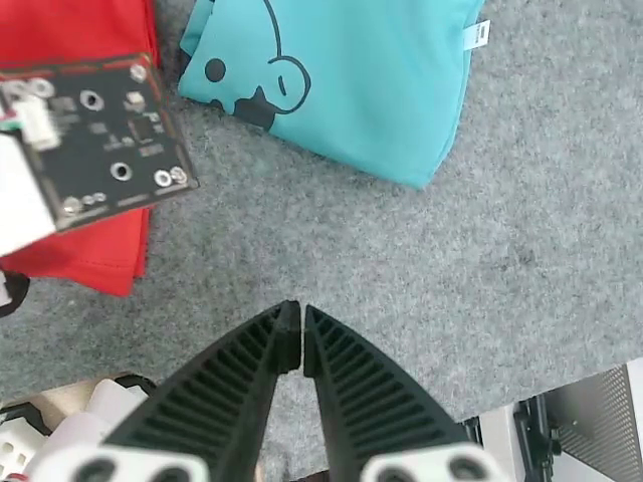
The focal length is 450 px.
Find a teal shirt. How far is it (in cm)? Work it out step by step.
Position in the image: (343, 71)
Opposite edges: (180, 94), (464, 94)
Span in pixels = 464 - 180 = 284 px
Physical span ≈ 15.2 cm
Distance from the camera = focal length * physical span / span in pixels = 450 * 15.2 / 284 = 24.1 cm
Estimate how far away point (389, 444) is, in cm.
8.2
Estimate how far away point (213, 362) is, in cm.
10.1
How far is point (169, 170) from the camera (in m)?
0.166
